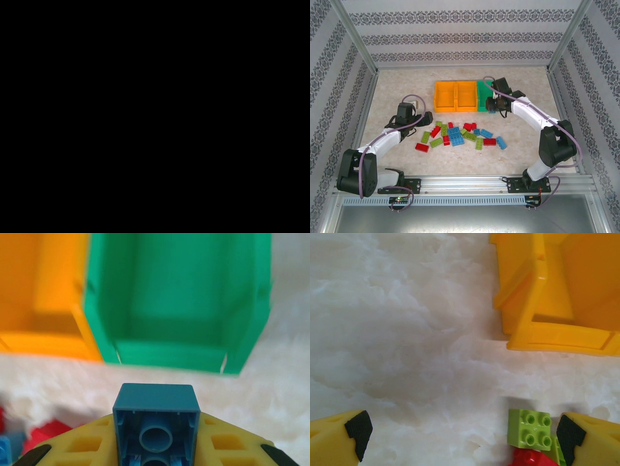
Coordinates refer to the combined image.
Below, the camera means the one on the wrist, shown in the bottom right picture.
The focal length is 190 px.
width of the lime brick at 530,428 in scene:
37 millimeters
